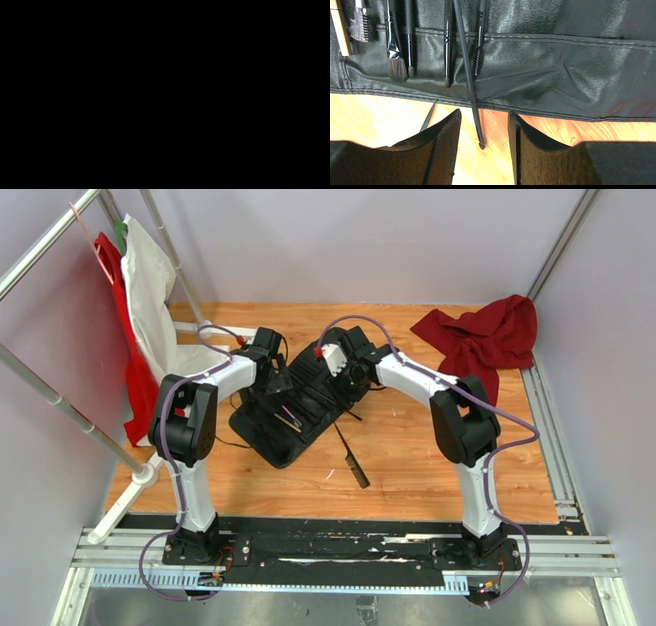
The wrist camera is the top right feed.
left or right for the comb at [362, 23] left
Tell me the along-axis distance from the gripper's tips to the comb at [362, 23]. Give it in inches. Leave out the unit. 2.4
